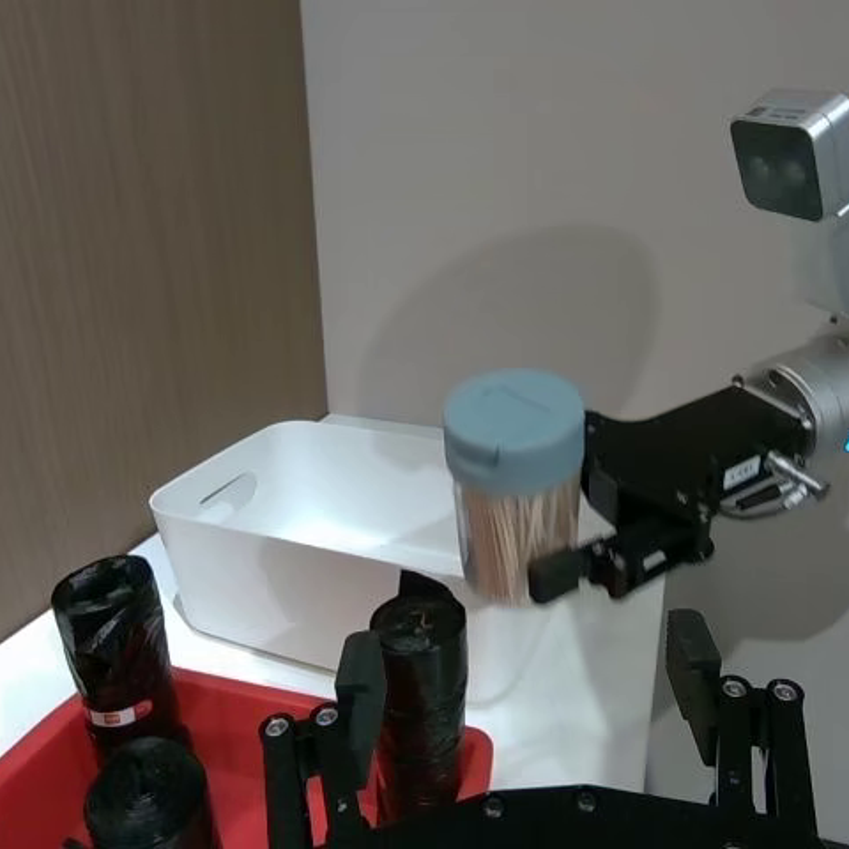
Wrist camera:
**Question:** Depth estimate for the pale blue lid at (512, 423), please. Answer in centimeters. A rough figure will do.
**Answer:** roughly 24 cm

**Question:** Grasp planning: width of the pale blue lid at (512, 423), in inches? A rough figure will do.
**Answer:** roughly 2 in

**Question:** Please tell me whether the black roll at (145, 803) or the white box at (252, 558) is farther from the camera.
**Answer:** the white box

